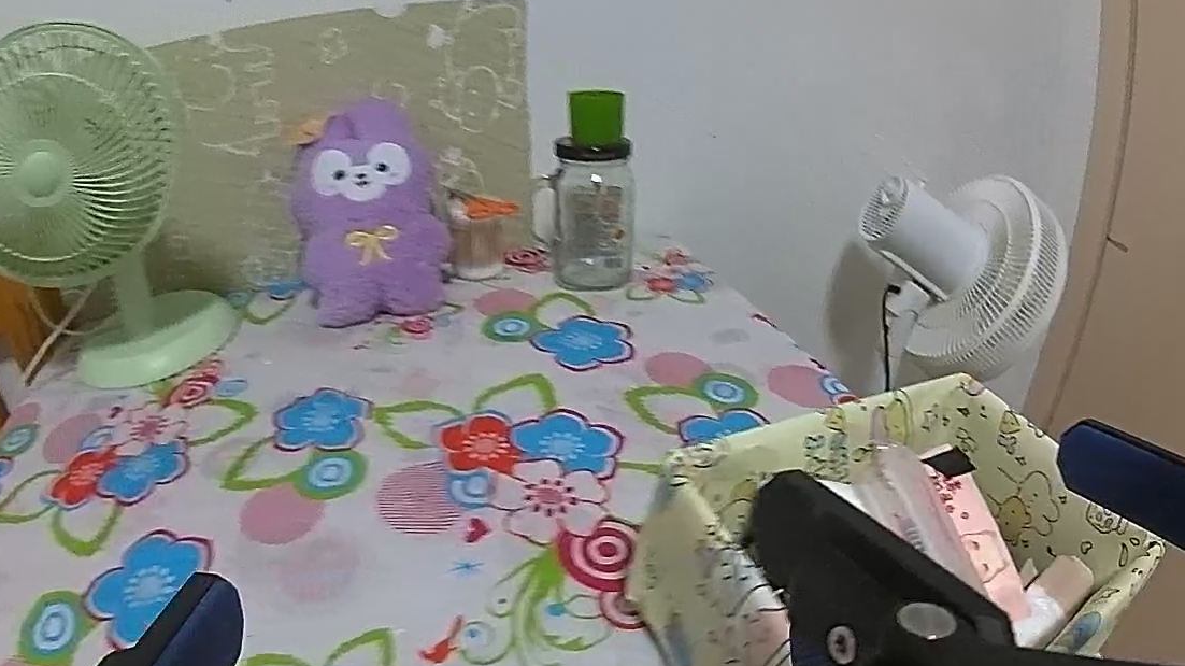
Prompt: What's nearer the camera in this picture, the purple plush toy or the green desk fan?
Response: green desk fan

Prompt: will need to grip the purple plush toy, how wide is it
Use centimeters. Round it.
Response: 13

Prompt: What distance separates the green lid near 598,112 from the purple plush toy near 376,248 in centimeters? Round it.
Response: 23

